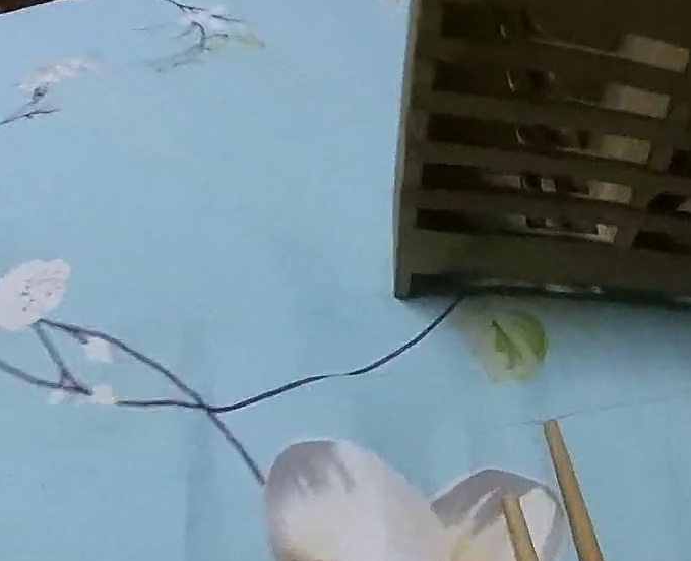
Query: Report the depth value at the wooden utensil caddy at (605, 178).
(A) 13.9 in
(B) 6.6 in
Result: (B)
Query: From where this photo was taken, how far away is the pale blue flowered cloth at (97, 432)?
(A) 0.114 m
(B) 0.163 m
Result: (B)
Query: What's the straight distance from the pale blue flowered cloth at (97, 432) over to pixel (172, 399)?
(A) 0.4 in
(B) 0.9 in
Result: (B)
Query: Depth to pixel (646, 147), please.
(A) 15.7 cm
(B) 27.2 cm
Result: (A)
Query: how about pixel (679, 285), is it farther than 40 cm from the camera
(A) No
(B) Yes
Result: (A)
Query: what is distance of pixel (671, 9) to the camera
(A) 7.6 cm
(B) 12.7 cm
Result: (B)
